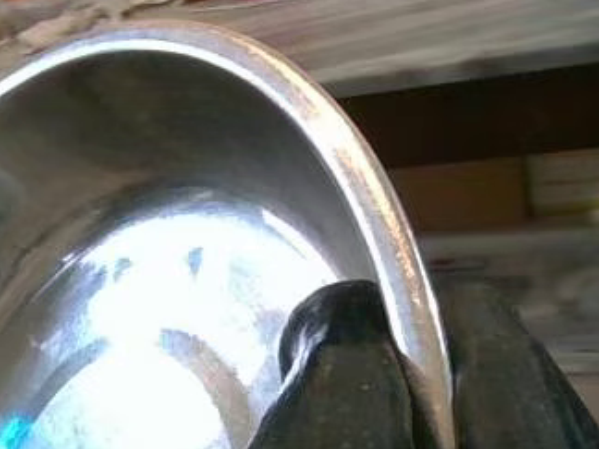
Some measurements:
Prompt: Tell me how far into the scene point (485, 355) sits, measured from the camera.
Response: Around 74 mm

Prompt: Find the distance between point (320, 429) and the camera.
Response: Around 65 mm

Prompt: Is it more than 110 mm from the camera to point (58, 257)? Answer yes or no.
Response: Yes

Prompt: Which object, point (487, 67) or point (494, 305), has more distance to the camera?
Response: Point (487, 67)

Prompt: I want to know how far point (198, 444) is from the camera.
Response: Around 137 mm

